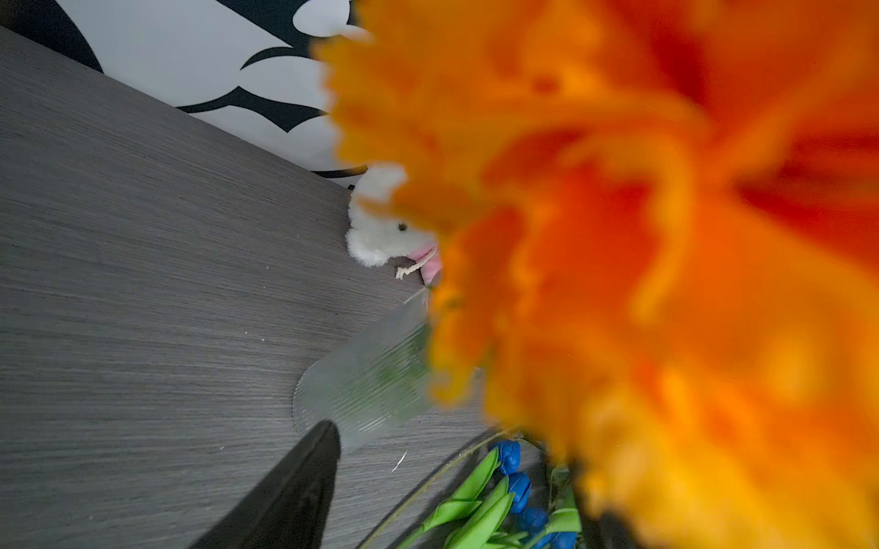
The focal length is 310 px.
Tell me which way, left or right, the TCP should go for the dark-blue bloom @ (x=520, y=483).
1. right
2. left
1. right
how much up/down does the arm need to go, in the gripper's own frame, to face the dark-blue bloom @ (x=520, y=483) straight on
1. down 29.3cm
2. up 29.3cm
1. down 29.3cm
The dark-blue bloom @ (x=520, y=483): still ahead of the fingertips after they advance 11cm in the direction they face?
1. Yes
2. No
1. Yes
